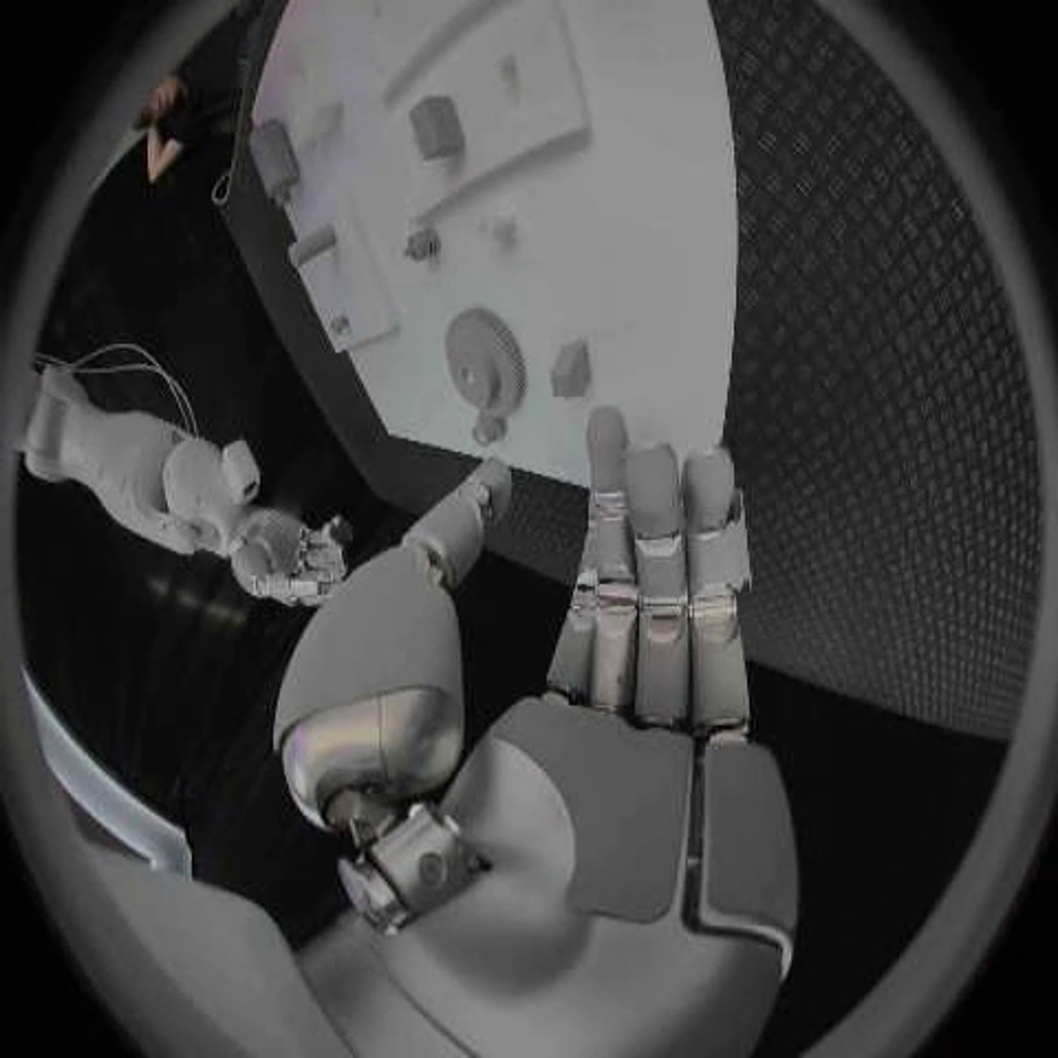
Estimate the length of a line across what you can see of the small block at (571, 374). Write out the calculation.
Actual span: about 2.4 cm
Edges: (571, 342), (571, 397)
Apparent span = 397 - 342 = 55 px
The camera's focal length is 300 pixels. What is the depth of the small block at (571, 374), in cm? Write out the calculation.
Depth = focal length * actual span / apparent span = 300 * 2.4 / 55 = 13.1 cm
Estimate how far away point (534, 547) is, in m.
0.334
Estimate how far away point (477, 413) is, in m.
0.236
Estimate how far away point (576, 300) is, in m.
0.130
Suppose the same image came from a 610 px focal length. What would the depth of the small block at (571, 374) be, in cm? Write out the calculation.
Depth = focal length * actual span / apparent span = 610 * 2.4 / 55 = 26.6 cm
